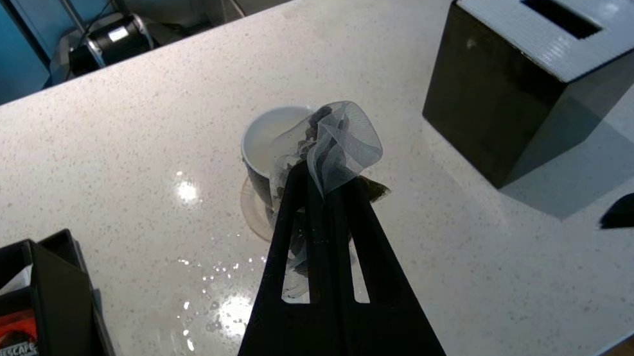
[request] Compare the surface at column 626, row 133 with the tea bag at column 338, row 143: which one is closer to the camera? Reply in plain English.
[reply] Between the surface at column 626, row 133 and the tea bag at column 338, row 143, the one closer to the camera is the tea bag at column 338, row 143.
[request] Is the distance from the camera to the surface at column 147, row 106 greater than the distance to the surface at column 137, row 18? Write 1 for yes and 0 for no.
[reply] 0
[request] Depth to the surface at column 402, row 117, please. [cm] Reply in plain English.
[reply] From the look of it, the surface at column 402, row 117 is 52.4 centimeters from the camera.
[request] From this vantage point, how far off is the surface at column 563, row 259 in cm? Reply in plain English.
[reply] From the look of it, the surface at column 563, row 259 is 41.6 centimeters from the camera.
[request] Along the viewing direction, how far away is the surface at column 205, row 203 in cm? Reply in plain English.
[reply] The surface at column 205, row 203 has a depth from the camera of 45.5 centimeters.
[request] From the camera, how far is the surface at column 146, row 119 in cm? Reply in plain English.
[reply] The range from the camera to the surface at column 146, row 119 is 52.7 centimeters.
[request] How far apart are the surface at column 205, row 203 and the tea bag at column 338, row 143 in real space, point to point in cm? Reply in plain English.
[reply] The segment joining the surface at column 205, row 203 and the tea bag at column 338, row 143 has a length of 35.5 centimeters.
[request] Give the 3D distance separating the surface at column 626, row 133 and the surface at column 147, row 106. [cm] Reply in plain English.
[reply] The estimated distance from the surface at column 147, row 106 to the surface at column 626, row 133 is 58.0 centimeters.
